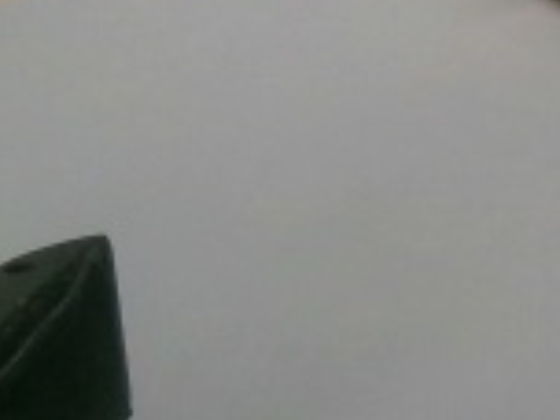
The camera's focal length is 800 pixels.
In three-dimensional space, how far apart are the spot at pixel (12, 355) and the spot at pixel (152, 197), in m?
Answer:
0.207
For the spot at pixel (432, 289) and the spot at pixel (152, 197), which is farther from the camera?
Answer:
spot at pixel (152, 197)
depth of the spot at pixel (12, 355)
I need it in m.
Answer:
0.075
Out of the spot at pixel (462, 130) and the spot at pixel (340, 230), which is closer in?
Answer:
spot at pixel (340, 230)
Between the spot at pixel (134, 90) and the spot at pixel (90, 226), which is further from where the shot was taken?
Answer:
spot at pixel (134, 90)
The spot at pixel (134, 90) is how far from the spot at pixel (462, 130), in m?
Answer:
0.135
